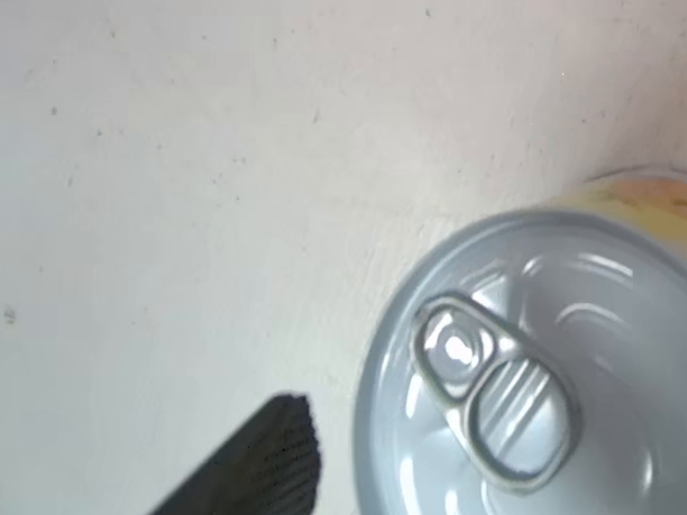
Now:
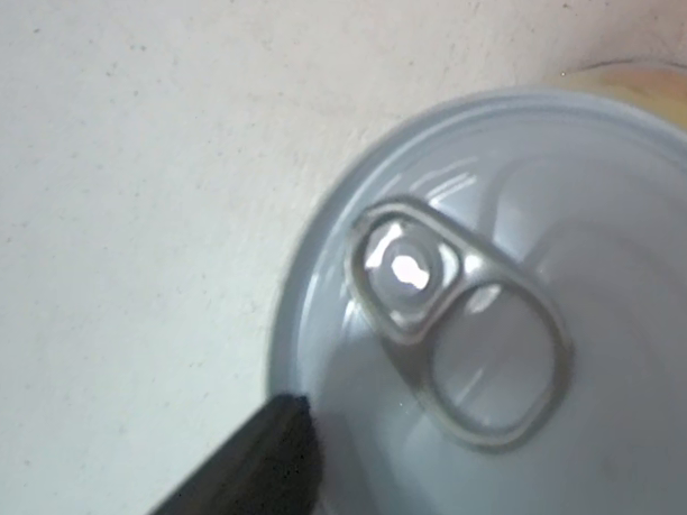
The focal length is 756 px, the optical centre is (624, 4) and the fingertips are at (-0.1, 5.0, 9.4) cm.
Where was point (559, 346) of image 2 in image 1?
[572, 408]
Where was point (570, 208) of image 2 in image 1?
[576, 300]
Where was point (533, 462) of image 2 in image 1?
[552, 501]
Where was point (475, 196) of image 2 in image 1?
[505, 291]
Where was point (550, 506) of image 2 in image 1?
out of view
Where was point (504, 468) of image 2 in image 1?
[530, 505]
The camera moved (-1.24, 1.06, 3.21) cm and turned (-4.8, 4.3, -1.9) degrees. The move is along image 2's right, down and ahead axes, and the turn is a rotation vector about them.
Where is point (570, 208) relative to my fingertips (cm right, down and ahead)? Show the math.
Same point in image 1: (576, 300)
Lens distortion: small
Without the rotation = (576, 300) rotated by (4.8, -4.3, 1.9) degrees = (512, 229)
Disparity in x = 512 − 570 = -58 px
Pixels from centre = 512 − 624 = -112 px
Depth = (focal length × move right − pixels from centre × move ahead) ÷ disparity = (756 × (-1.24) − (-112) × 3.21) ÷ (-58) = (-937.44 − (-359.52)) ÷ (-58) = -577.92 ÷ (-58) = 10.0 cm
Right of the camera ≈ -0.7 cm
Down from the camera ≈ 2.5 cm
Offset = (right, down, depth) − fingertips = (-0.7, 2.5, 10.0) − (-0.1, 5.0, 9.4) = (-0.6, -2.5, 0.6) cm
Is that point where the fingertips would close? no
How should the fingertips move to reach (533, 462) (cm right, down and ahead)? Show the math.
Same point in image 1: (552, 501)
Lens distortion: small
Without the rotation = (552, 501) rotated by (4.8, -4.3, 1.9) degrees = (484, 416)
Disparity in x = 484 − 533 = -49 px
Pixels from centre = 484 − 624 = -140 px
Depth = (focal length × move right − pixels from centre × move ahead) ÷ disparity = (756 × (-1.24) − (-140) × 3.21) ÷ (-49) = (-937.44 − (-449.4)) ÷ (-49) = -488.04 ÷ (-49) = 10.0 cm
Right of the camera ≈ -1.2 cm
Down from the camera ≈ 5.7 cm
Offset = (right, down, depth) − fingertips = (-1.2, 5.7, 10.0) − (-0.1, 5.0, 9.4) = (-1.1, 0.7, 0.6) cm
Is that point where the fingertips would close? yes
